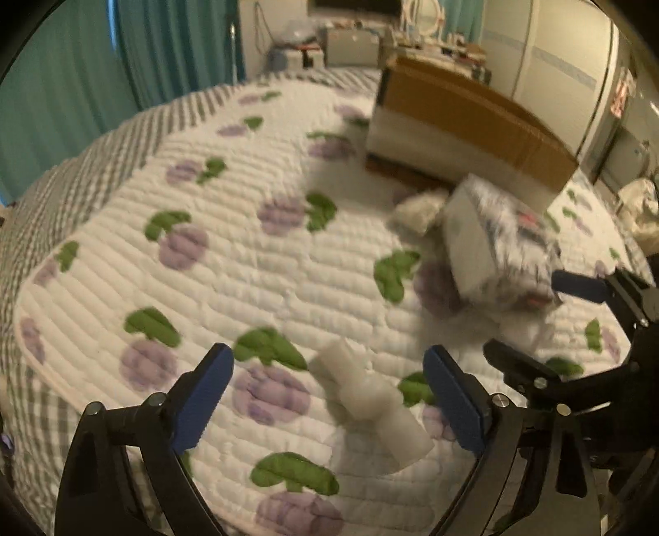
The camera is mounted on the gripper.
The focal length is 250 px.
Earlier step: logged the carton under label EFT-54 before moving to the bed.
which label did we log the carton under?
EFT-54

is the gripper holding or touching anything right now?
No, the jaws are open and nothing is held between them.

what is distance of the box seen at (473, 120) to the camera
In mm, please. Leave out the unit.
154

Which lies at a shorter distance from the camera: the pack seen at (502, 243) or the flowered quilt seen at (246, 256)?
pack

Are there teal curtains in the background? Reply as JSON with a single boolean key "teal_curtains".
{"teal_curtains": true}

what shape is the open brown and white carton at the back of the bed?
It's a rectangular box shape.

